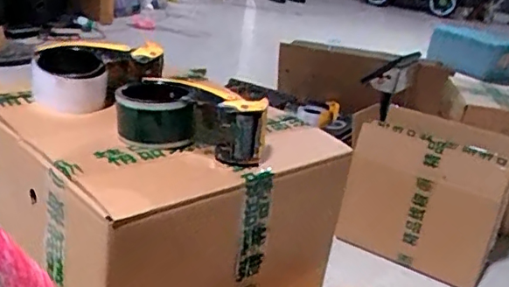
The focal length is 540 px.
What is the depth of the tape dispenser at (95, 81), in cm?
69.8
